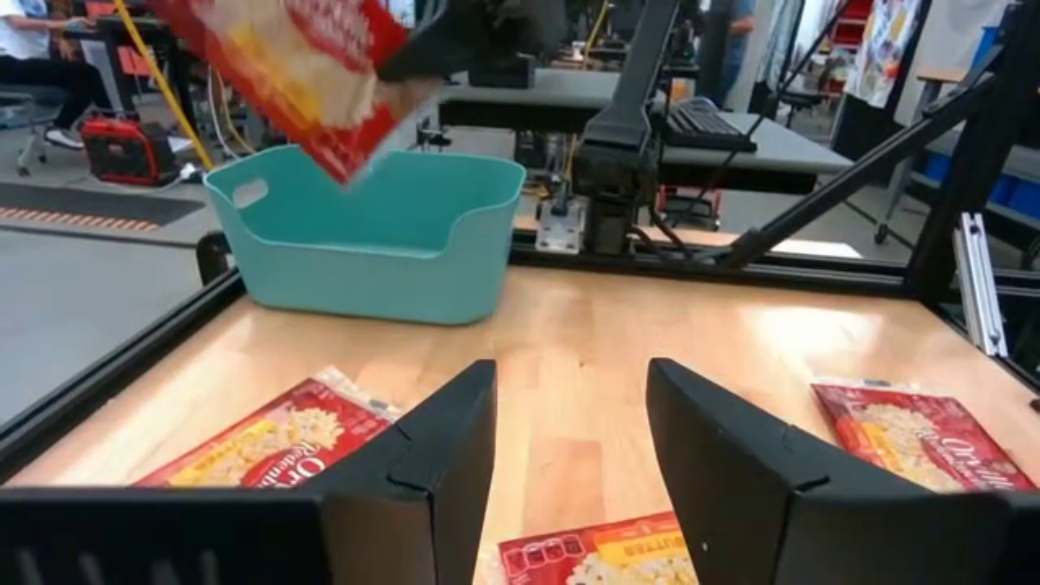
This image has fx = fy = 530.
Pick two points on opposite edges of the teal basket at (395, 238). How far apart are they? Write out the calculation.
True size ≈ 24.6 cm
Opposite edges: (220, 220), (509, 244)
Size in the image = √((509 − 220)² + (244 − 220)²) = 290 px
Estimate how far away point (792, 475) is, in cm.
6.0
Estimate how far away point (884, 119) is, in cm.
364.2
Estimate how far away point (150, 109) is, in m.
3.70
